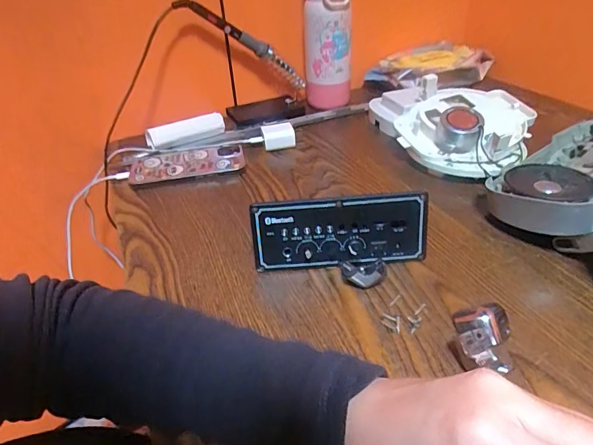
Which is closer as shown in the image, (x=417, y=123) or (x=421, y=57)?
(x=417, y=123)

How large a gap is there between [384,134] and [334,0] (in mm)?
180

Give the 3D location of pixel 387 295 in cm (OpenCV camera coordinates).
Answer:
(7.5, 6.0, 33.2)

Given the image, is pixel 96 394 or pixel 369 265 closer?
pixel 96 394

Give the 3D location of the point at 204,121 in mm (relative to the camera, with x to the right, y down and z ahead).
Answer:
(-129, -142, 569)

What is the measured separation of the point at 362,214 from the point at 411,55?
41.6cm

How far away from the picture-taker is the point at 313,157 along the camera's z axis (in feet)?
1.70

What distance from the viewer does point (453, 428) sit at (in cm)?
13.8

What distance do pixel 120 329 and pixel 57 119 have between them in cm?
38.4

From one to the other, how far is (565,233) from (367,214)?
0.16m

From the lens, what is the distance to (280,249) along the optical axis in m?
0.35

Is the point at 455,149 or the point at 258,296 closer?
the point at 258,296

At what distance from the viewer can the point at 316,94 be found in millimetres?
619

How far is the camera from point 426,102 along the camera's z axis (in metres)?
0.50

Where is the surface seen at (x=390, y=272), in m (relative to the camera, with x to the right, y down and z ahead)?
(0.081, 0.043, 0.349)

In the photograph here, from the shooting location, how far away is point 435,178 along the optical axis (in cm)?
46.9

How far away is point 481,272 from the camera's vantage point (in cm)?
34.8

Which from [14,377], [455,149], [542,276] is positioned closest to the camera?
[14,377]

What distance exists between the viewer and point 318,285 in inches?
13.91

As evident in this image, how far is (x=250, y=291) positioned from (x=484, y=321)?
18.4 cm

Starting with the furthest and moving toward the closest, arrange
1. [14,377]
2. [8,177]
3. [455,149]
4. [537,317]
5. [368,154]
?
[8,177], [368,154], [455,149], [537,317], [14,377]

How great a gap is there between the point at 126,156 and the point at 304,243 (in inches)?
13.21

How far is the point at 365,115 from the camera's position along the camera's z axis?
1.959ft
